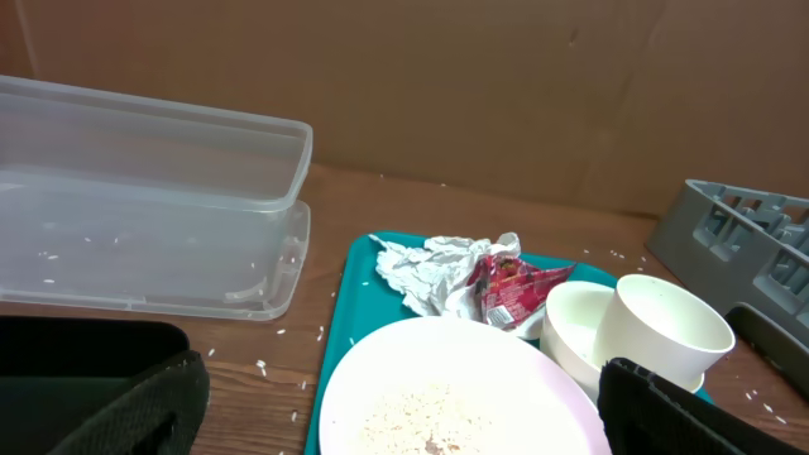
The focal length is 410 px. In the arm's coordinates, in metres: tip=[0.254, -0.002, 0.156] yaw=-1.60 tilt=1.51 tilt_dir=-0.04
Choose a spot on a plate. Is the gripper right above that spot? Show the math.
Plate: at (450, 392)
Going straight down, the gripper lands: below the picture
Error right in the picture ≈ 0.064 m
Error up in the picture ≈ 0.125 m
Picture right, in the arm's axes = (cos(yaw), sin(yaw)) = (cos(-1.60), sin(-1.60)) = (-0.029, -1.000)
Picture up, in the arm's axes = (-sin(yaw), cos(yaw)) = (1.000, -0.029)
Move = error right · picture right + error up · picture up = 0.064 · (-0.029, -1.000) + 0.125 · (1.000, -0.029) = (0.123, -0.068) m
Target = tip + move = (0.254, -0.002) + (0.123, -0.068) = (0.377, -0.070) m
Distance to move = √(0.123² + (-0.068)²) = 0.141 m
Lined up (within 0.02 m)? 0.141 ≥ 0.02, so no
